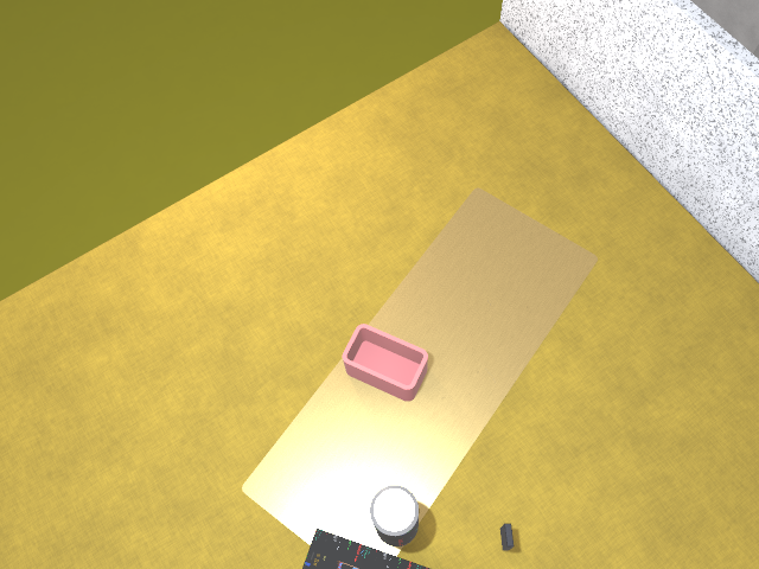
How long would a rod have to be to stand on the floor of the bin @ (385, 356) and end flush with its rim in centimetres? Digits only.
5.0

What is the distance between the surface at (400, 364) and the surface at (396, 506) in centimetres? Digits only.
24.0

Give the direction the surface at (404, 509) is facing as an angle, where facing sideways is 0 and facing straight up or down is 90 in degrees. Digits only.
90

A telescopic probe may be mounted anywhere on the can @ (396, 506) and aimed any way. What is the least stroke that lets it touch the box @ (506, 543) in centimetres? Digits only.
10.0

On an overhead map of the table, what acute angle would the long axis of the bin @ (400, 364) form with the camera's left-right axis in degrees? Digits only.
26

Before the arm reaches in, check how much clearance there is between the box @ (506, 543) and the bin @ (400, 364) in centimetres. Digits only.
19.4

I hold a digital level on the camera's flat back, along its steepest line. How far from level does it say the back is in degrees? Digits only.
25

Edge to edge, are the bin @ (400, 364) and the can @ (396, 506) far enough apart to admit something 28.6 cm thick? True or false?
False.

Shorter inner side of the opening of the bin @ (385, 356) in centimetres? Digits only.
4.8

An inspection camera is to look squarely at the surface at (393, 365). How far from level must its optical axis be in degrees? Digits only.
90

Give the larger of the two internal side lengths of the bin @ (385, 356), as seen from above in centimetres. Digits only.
9.1

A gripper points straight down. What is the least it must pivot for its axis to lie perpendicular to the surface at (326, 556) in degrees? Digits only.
0

